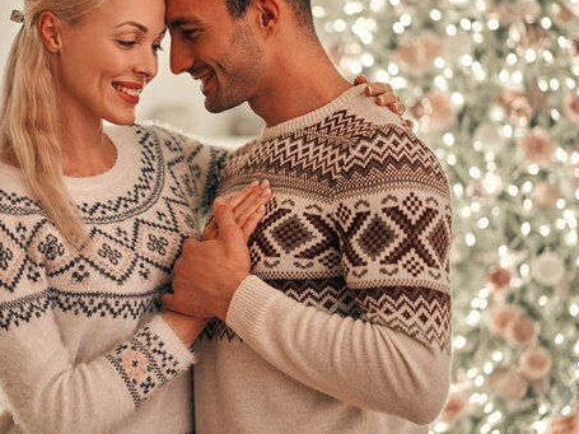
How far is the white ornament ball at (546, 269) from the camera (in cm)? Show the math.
Edges: (531, 269), (565, 269)
Real span ≈ 10.8 cm
Span in the image = 565 − 531 = 34 px
Focal length ≈ 1060 px
Distance = focal length × real span ÷ span in the image = 1060 × 10.8 ÷ 34 = 336.7 cm
